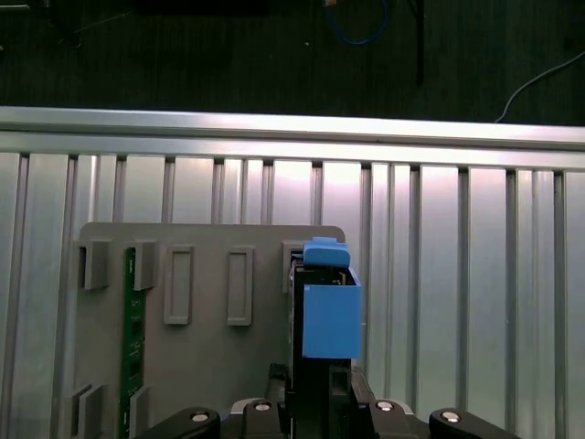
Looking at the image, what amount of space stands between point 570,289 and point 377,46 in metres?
1.05

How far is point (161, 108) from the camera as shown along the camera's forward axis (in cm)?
111.5

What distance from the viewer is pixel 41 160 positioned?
287 mm

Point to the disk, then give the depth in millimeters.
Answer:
(328,310), 127 millimeters

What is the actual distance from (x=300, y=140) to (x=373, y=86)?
946mm

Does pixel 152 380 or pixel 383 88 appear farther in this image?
pixel 383 88

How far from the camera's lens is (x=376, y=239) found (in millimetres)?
289

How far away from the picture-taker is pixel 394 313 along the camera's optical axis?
287mm

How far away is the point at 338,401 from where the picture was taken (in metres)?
0.12

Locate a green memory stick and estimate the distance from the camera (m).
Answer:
[134, 337], 0.262 m

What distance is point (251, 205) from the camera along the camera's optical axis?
0.29 meters

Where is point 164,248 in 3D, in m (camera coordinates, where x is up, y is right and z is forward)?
(-0.018, -0.097, 0.273)

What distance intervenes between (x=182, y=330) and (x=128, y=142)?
155mm

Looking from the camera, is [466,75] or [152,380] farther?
[466,75]

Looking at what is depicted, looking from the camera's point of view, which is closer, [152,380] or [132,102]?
[152,380]

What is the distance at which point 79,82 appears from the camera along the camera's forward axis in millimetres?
1118

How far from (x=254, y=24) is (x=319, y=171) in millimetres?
1033

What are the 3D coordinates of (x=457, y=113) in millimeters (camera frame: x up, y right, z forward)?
(349, 521, 1137)

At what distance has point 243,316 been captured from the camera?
0.27 m
